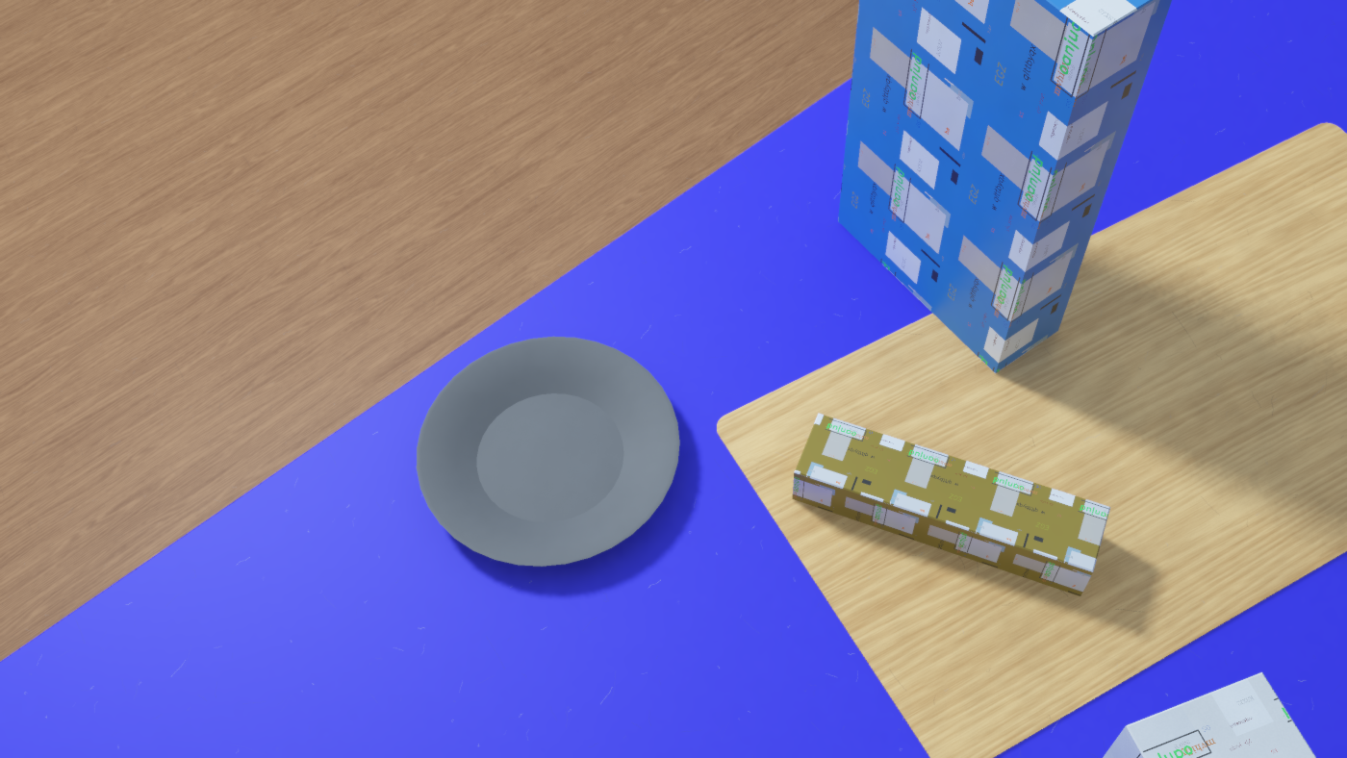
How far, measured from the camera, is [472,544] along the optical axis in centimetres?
89.2

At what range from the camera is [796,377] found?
3.193 ft

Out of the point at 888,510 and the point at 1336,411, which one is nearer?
the point at 888,510

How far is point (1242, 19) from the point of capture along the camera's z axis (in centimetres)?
114.5

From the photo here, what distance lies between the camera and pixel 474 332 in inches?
79.00

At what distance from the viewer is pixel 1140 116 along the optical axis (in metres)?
1.092

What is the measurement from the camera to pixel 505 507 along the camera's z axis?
0.922m

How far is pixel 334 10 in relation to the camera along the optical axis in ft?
7.819

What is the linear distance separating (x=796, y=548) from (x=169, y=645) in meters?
0.406

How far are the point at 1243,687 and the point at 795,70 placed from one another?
174.3 centimetres

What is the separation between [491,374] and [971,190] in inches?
13.75

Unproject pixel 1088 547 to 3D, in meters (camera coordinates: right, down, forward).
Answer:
(0.255, 0.104, 0.851)

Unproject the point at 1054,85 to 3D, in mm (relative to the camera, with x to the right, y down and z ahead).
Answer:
(205, -159, 746)

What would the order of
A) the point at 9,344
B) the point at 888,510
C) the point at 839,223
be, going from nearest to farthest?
the point at 888,510, the point at 839,223, the point at 9,344

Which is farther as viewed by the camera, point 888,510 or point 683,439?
point 683,439

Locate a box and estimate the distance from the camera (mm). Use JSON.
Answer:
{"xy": [951, 504], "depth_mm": 871}

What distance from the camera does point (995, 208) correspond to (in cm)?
85.7

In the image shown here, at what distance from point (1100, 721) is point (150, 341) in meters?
1.588
